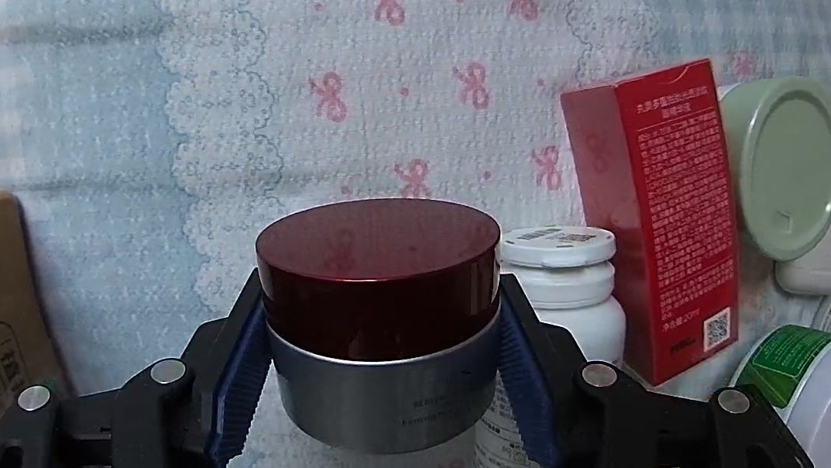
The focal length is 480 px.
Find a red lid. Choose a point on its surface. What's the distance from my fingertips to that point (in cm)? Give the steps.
Where the fingertips would meet: pixel (384, 287), depth ≈ 13.1 cm
Red lid: pixel (375, 277), depth ≈ 8.5 cm
Forward = object depth - fingertip depth = 8.5 - 13.1 = -4.6 cm
Right of the fingertips ≈ -0.2 cm
Down from the fingertips ≈ -1.4 cm
Total distance = √(forward² + right² + down²) = √((-4.6)² + (-0.2)² + (-1.4)²) = 4.8 cm
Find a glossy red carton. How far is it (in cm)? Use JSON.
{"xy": [646, 137], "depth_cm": 12.2}
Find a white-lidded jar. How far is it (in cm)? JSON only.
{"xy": [564, 270], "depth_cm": 12.7}
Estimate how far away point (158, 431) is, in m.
0.06
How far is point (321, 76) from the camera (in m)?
0.15
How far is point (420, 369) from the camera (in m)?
0.09
